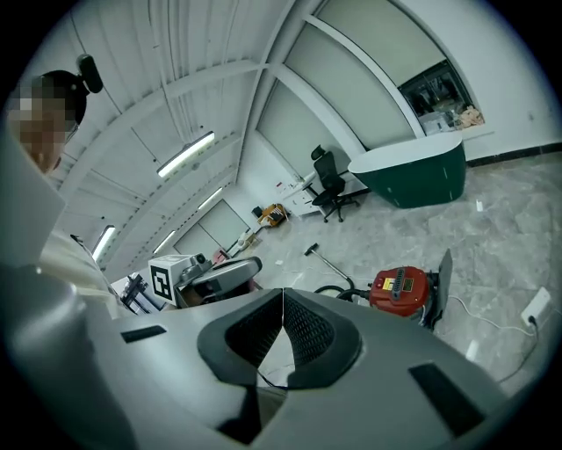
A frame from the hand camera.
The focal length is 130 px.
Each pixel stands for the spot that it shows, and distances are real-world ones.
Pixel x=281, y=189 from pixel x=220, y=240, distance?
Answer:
3.67 metres
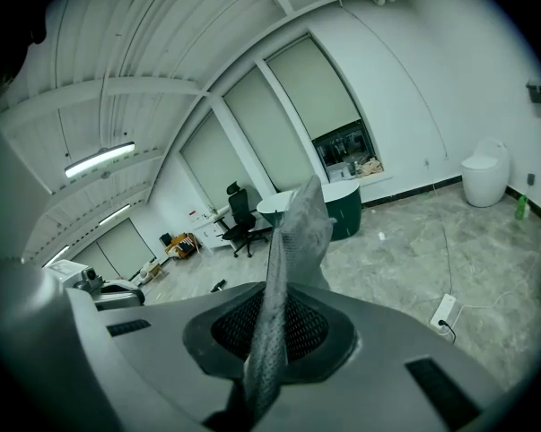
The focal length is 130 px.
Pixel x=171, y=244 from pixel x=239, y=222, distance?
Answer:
3.68 metres
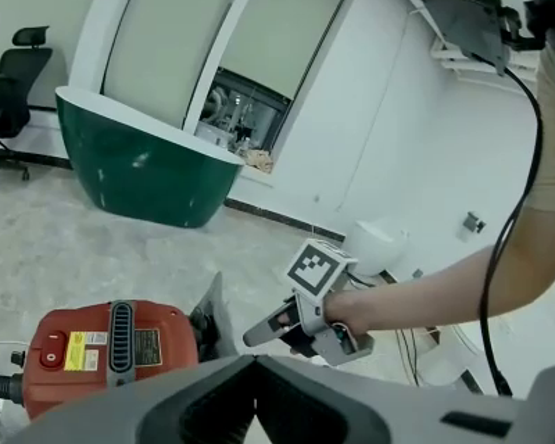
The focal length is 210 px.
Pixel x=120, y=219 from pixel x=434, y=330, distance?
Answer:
2.77 metres
